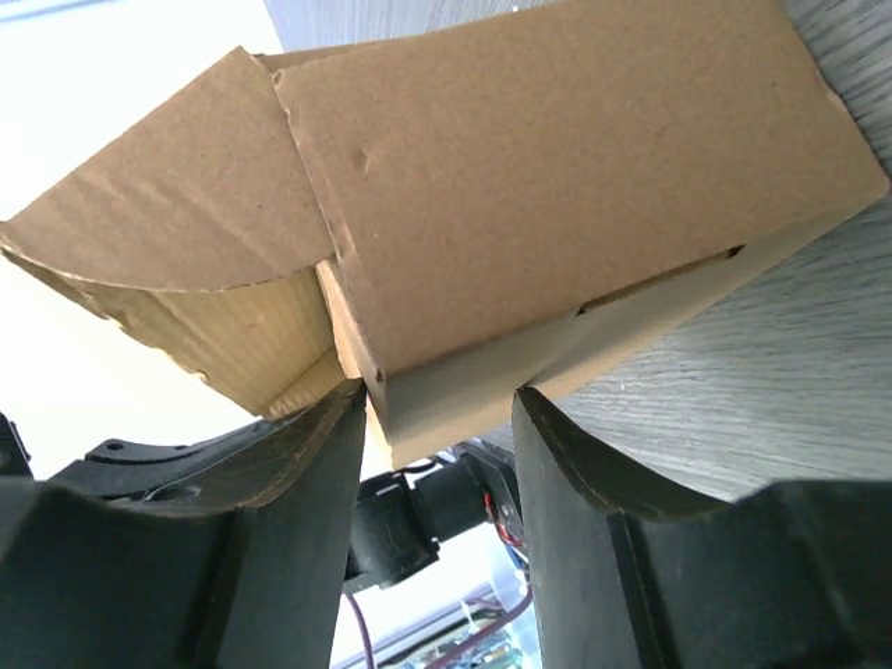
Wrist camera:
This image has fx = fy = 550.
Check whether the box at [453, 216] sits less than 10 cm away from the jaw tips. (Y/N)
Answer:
Y
